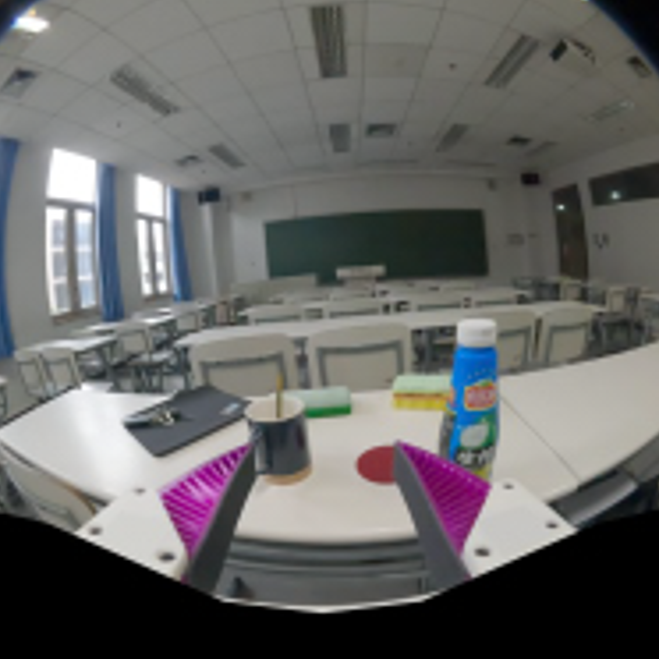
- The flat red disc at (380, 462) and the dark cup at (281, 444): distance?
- 14 cm
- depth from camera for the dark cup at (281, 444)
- 35 cm
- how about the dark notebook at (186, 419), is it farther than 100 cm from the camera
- nope
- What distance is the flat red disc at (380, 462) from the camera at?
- 40 cm
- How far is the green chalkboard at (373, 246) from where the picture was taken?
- 565 cm
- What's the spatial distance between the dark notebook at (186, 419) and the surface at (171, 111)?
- 331 cm
